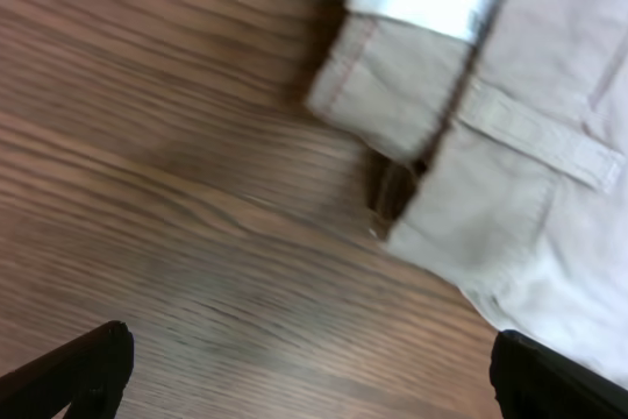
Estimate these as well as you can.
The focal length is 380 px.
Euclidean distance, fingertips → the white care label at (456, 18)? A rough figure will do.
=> 13 cm.
